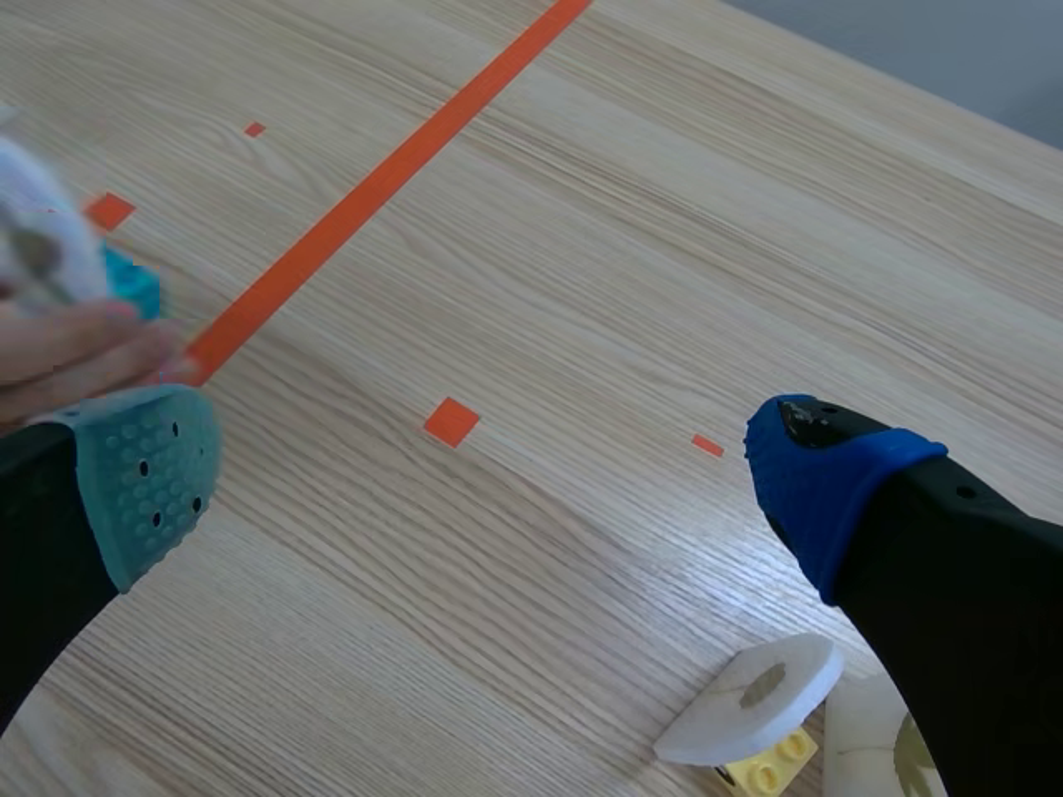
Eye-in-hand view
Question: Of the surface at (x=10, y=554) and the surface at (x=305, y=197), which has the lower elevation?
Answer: the surface at (x=305, y=197)

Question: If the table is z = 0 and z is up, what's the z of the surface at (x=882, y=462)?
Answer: about 8.1 in

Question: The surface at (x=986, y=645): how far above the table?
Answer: about 8.3 in

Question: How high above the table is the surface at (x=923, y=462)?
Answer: about 8.1 in

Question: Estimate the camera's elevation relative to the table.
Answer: about 11.0 in

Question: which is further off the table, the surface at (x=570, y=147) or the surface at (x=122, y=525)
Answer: the surface at (x=122, y=525)

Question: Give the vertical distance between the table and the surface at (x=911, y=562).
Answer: about 8.0 in

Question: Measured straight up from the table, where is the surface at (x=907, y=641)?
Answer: about 7.8 in

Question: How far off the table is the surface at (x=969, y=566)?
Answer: about 8.4 in

